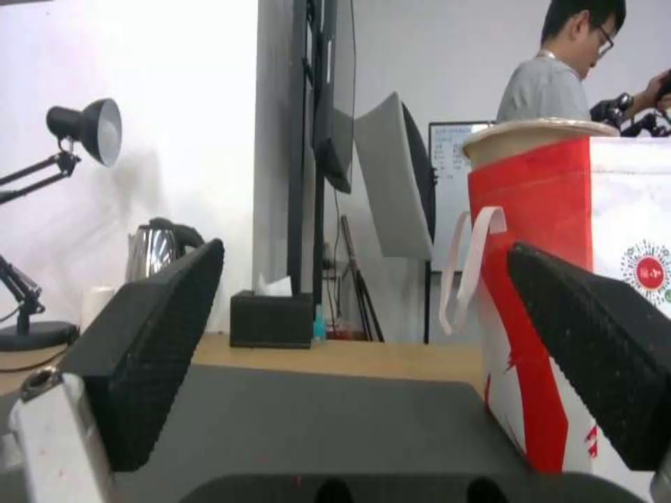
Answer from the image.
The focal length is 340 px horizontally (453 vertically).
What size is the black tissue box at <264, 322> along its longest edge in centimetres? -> Around 20.2cm.
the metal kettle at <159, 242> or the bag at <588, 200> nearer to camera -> The bag.
